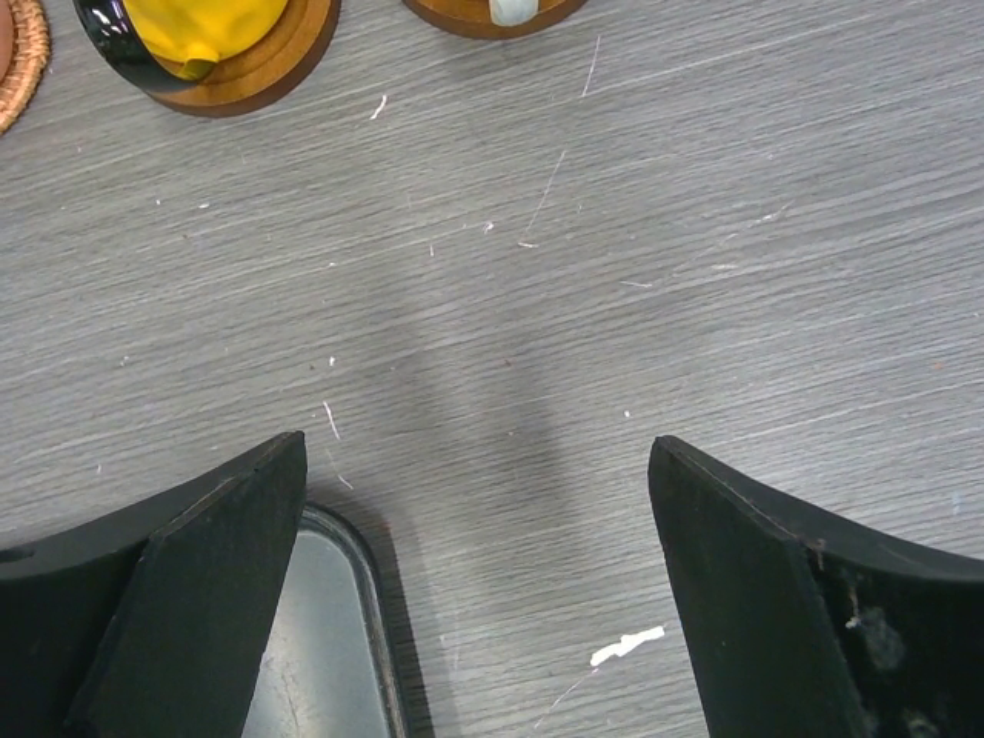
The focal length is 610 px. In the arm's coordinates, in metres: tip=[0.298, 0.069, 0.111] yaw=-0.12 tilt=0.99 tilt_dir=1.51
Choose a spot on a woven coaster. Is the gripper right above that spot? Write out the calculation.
Woven coaster: at (33, 46)
Going straight down, the gripper lands at: (501, 445)
Gap right in the image ≈ -0.210 m
Gap up in the image ≈ 0.177 m
Image right, in the arm's axes = (cos(yaw), sin(yaw)) = (cos(-0.12), sin(-0.12)) = (0.993, -0.120)
Image up, in the arm's axes = (-sin(yaw), cos(yaw)) = (0.120, 0.993)
Move = gap right × image right + gap up × image up = -0.210 × (0.993, -0.120) + 0.177 × (0.120, 0.993) = (-0.187, 0.201) m
New position = tip + move = (0.298, 0.069) + (-0.187, 0.201) = (0.111, 0.270) m
Distance to move = √((-0.187)² + 0.201²) = 0.275 m
Lined up (within 0.02 m)? 0.275 ≥ 0.02, so no
